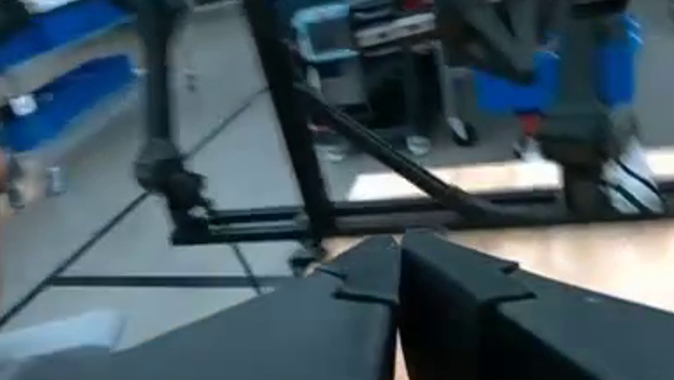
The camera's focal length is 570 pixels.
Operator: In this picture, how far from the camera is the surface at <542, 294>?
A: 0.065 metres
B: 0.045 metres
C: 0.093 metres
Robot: A
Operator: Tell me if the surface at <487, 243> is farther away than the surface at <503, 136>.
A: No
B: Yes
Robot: A
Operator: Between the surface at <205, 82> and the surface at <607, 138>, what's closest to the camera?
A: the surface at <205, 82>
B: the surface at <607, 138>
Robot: B
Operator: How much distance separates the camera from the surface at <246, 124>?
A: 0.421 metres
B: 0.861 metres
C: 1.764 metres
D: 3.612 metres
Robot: D
